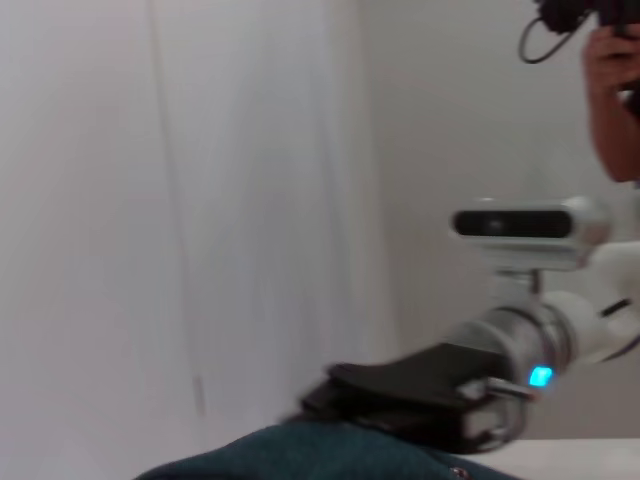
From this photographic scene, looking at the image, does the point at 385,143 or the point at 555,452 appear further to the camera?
the point at 385,143

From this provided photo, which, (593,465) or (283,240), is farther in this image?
(283,240)

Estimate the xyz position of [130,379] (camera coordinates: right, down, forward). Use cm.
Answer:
(-17.4, 13.0, 58.3)

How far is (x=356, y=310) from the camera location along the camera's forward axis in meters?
1.308

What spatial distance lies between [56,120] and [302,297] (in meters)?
0.566

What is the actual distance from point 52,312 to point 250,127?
0.466 metres

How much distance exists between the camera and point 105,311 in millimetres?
559

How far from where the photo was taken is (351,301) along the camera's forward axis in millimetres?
1283

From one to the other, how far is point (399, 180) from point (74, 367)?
4.449 ft

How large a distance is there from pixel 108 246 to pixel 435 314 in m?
1.307

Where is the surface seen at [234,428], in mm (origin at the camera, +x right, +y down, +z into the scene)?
(-98, 231, 761)

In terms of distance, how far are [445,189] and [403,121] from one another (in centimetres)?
23.1

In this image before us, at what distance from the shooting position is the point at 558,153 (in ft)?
5.343

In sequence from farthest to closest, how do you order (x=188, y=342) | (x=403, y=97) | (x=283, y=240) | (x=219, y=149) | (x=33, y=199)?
(x=403, y=97)
(x=283, y=240)
(x=219, y=149)
(x=188, y=342)
(x=33, y=199)

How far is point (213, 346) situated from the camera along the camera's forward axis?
73.2 centimetres

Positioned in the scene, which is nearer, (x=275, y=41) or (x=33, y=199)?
(x=33, y=199)

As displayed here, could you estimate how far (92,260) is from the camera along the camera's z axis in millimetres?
550

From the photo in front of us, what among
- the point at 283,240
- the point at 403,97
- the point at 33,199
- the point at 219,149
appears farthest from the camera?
the point at 403,97

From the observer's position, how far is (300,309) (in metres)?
1.003

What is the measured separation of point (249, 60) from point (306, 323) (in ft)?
1.411

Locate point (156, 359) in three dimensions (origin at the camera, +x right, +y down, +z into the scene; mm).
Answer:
(-160, 119, 624)

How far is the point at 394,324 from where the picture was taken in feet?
5.390

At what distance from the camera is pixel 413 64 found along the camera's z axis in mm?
1735
